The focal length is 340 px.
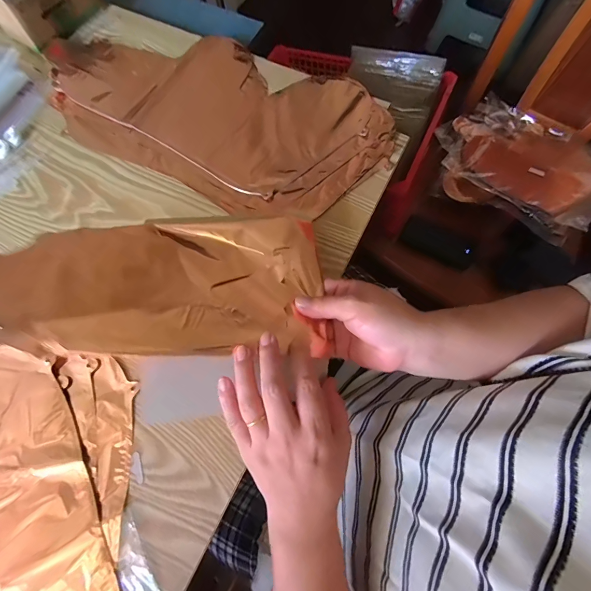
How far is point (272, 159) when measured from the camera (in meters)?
0.417

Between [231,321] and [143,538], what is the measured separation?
0.207 meters

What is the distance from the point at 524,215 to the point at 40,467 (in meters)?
0.846

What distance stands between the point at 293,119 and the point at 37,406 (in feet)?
1.426

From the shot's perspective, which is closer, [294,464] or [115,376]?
[294,464]

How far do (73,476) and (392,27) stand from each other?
6.967ft

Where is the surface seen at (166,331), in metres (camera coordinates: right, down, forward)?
(-0.105, 0.029, 0.272)

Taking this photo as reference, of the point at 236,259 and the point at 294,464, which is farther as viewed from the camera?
the point at 236,259

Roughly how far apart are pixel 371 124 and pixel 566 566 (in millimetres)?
445

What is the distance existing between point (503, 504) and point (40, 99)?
0.670 metres

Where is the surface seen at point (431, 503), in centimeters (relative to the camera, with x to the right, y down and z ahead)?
(9.7, 15.0, 24.1)

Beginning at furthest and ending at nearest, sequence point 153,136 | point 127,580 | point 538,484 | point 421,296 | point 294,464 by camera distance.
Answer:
point 421,296 → point 153,136 → point 127,580 → point 294,464 → point 538,484

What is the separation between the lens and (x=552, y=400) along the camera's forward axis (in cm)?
22.1

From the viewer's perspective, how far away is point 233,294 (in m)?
0.302

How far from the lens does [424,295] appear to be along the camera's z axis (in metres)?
0.712

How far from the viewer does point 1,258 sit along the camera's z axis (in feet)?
0.888

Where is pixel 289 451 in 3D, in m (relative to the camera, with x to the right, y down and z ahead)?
(-0.004, 0.116, 0.249)

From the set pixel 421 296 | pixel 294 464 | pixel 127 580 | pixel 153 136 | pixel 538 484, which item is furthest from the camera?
pixel 421 296

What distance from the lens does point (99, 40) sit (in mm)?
497

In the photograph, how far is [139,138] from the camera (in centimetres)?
43.7

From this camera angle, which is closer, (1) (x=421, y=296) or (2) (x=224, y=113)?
(2) (x=224, y=113)

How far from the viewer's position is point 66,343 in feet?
0.814

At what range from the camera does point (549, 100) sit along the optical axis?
0.831 meters
